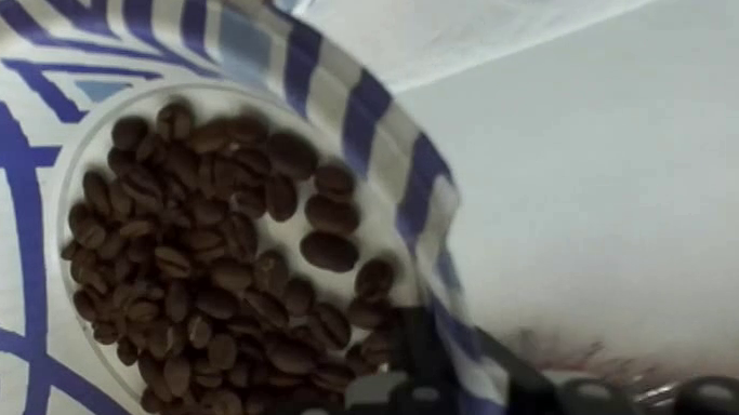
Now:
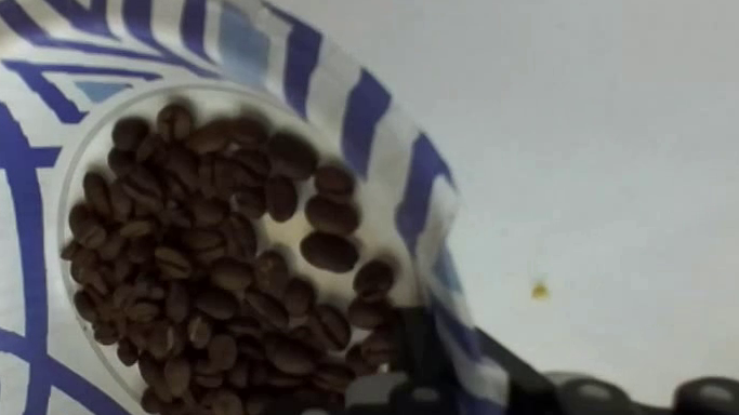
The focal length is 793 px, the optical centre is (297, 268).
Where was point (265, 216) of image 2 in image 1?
moved
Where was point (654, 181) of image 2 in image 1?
hidden
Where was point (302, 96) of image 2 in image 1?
moved
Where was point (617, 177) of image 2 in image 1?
hidden
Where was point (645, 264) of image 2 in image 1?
hidden
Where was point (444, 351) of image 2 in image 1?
on the gripper
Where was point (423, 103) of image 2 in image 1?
hidden
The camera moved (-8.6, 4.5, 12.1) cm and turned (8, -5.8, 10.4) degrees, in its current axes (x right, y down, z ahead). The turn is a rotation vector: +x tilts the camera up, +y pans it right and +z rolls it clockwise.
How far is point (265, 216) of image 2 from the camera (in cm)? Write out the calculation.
In image 1: it moved, so can't triangulate
Estimated depth ≈ 18.3 cm
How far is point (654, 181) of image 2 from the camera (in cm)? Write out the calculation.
In image 1: hidden, so can't triangulate
Estimated depth ≈ 21.1 cm
